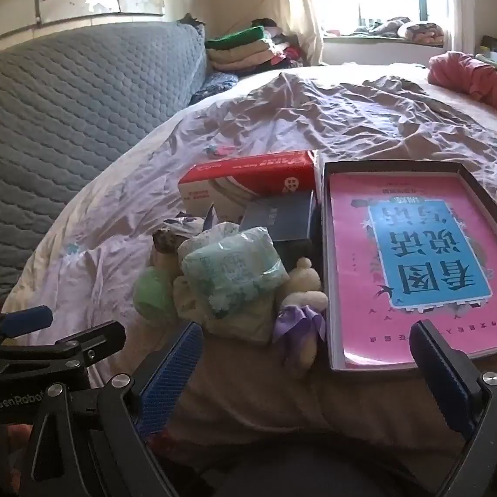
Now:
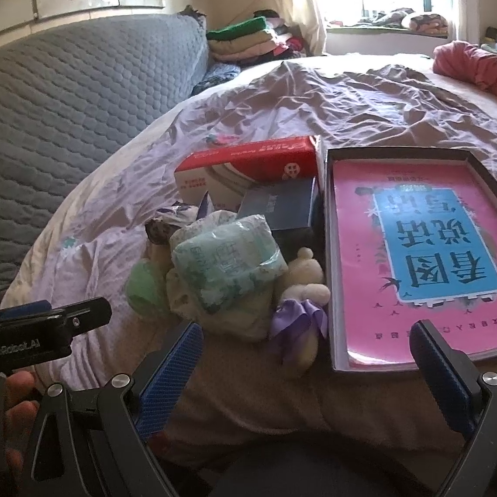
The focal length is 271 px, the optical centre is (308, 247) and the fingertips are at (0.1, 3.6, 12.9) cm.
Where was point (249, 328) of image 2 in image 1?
[254, 332]
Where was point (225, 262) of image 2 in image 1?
[232, 271]
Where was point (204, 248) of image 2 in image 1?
[212, 258]
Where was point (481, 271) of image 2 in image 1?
[469, 278]
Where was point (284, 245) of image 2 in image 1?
[285, 255]
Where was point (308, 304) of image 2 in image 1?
[307, 309]
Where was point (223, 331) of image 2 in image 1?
[229, 335]
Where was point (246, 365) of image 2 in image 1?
[251, 367]
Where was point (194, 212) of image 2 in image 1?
[200, 223]
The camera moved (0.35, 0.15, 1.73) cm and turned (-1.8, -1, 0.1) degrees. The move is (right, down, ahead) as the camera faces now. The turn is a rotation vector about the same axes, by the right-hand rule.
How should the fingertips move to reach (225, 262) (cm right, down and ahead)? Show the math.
Same point in image 1: (232, 271)
Lens distortion: small
With the camera's turn undone = (232, 271) rotated by (1.8, 1, -0.1) degrees = (237, 262)
Parallax in x = 237 - 225 = 12 px
Pixels from centre = 237 - 308 = -71 px
Depth = (focal length * move right - pixels from centre * move ahead) / parallax = (271 * 0.35 - (-71) * 1.73) / 12 = (94.85 - (-122.83)) / 12 = 217.68 / 12 = 18.1 cm
Right of the camera: about -5.8 cm
Down from the camera: about 1.0 cm
From the fingertips = (right, down, depth) - fingertips = (-5.8, 1.0, 18.1) - (0.1, 3.6, 12.9) = (-5.9, -2.6, 5.2) cm
Between the fingers? no
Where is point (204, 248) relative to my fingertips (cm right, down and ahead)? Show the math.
Same point in image 1: (212, 258)
Lens distortion: too large to triangulate
Depth by eye: about 17.2 cm
Right of the camera: about -7.0 cm
Down from the camera: about 0.1 cm
From the fingertips = (right, down, depth) - fingertips = (-7.0, 0.1, 17.2) - (0.1, 3.6, 12.9) = (-7.1, -3.5, 4.3) cm
Between the fingers? no
